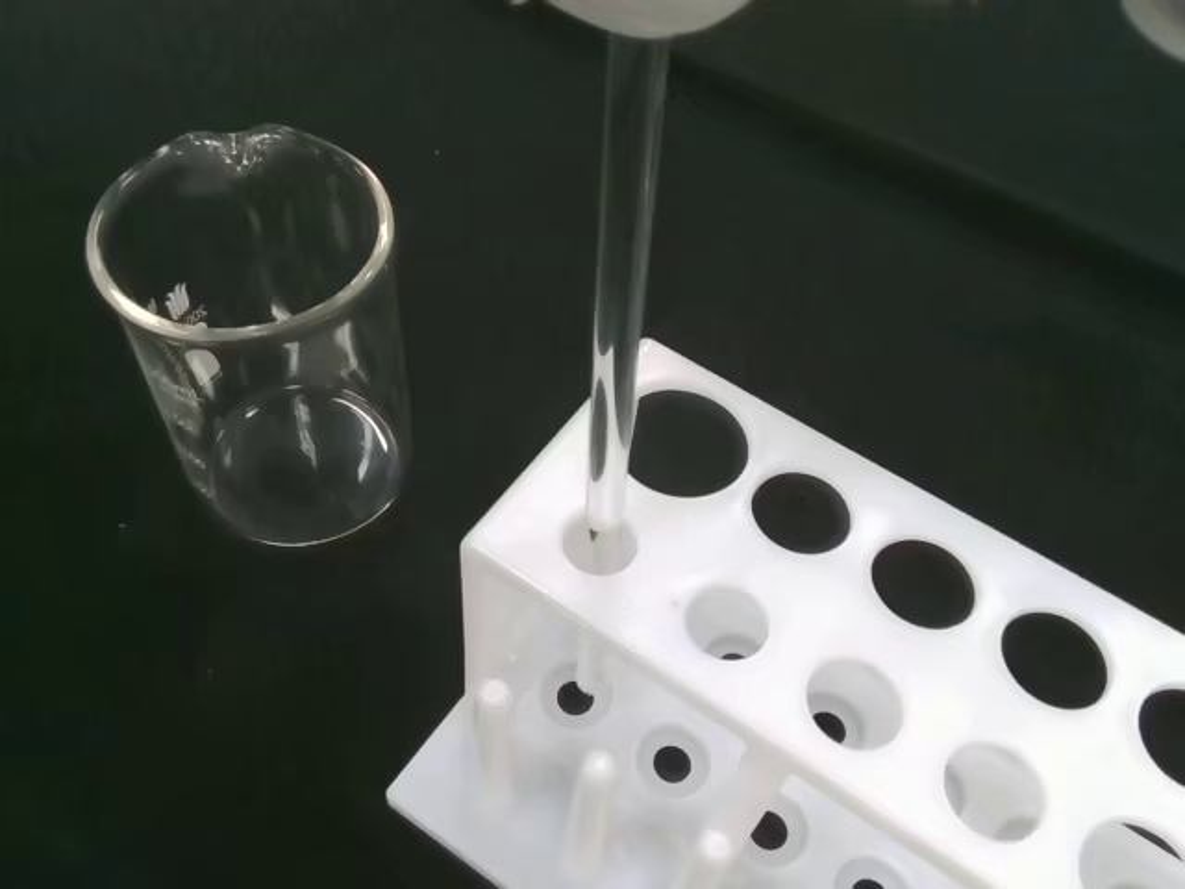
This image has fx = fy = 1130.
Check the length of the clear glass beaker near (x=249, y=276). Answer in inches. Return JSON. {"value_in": 4.5}
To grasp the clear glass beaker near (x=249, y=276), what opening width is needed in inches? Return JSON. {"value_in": 2.6}
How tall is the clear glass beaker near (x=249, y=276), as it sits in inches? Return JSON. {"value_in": 3.9}
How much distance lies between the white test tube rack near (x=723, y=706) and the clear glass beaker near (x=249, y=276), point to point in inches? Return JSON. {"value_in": 6.9}
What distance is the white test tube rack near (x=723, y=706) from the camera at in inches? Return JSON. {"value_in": 8.5}
